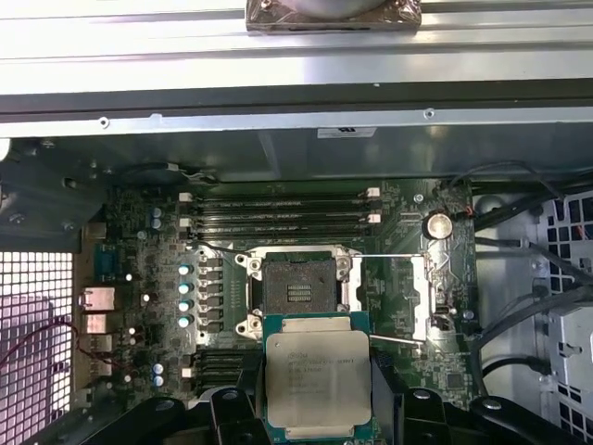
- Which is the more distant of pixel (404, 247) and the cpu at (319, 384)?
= pixel (404, 247)
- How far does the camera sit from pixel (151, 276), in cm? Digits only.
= 30.2
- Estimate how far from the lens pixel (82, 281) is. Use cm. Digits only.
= 27.7
